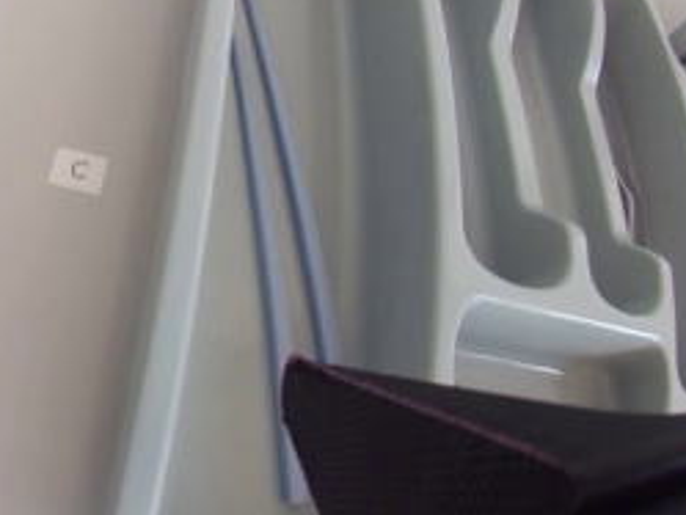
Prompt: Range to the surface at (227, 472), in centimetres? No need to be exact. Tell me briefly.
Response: I'd estimate 19 centimetres.

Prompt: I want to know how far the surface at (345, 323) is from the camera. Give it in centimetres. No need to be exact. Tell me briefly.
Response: About 22 centimetres from the camera.

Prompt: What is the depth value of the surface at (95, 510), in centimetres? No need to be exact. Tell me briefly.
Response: Depth: 16 centimetres.

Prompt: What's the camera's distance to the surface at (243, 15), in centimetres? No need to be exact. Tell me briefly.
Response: It's roughly 26 centimetres from the lens.

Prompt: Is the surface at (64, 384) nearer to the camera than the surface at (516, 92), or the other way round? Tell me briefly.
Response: The closer one is the surface at (64, 384).

